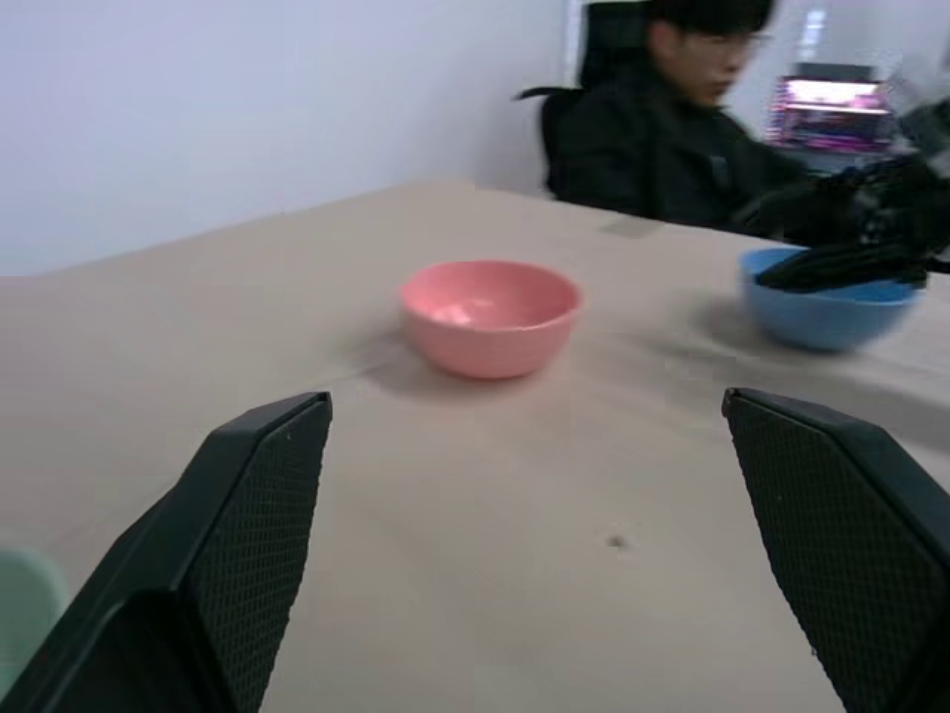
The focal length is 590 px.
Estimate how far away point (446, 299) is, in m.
0.459
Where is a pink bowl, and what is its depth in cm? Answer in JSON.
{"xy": [506, 315], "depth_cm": 46.1}
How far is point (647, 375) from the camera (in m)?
0.413
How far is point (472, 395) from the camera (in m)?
0.386
